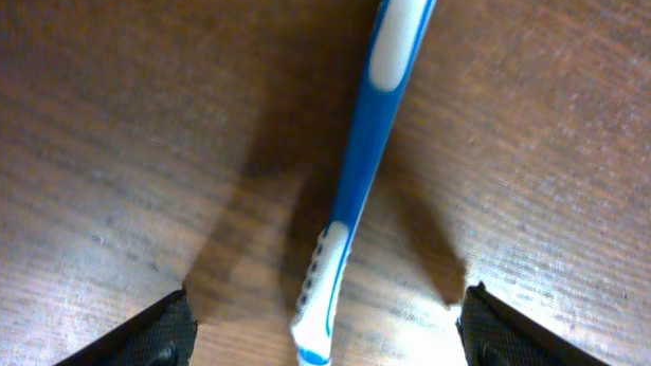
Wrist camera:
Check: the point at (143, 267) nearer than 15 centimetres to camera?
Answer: yes
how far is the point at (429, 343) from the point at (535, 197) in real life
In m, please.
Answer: 0.053 metres
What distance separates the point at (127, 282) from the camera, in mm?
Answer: 95 millimetres
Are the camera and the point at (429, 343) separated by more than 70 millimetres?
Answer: yes
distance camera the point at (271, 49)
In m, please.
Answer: 0.077 metres
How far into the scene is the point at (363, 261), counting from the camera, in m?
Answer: 0.094 metres
